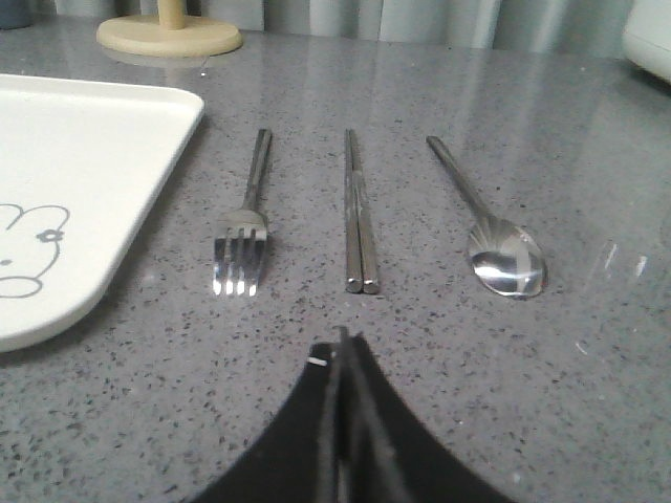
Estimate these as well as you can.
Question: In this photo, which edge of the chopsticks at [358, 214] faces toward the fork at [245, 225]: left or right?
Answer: left

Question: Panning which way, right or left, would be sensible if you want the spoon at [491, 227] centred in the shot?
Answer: right

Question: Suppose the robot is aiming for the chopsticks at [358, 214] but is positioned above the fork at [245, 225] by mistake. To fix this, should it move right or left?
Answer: right

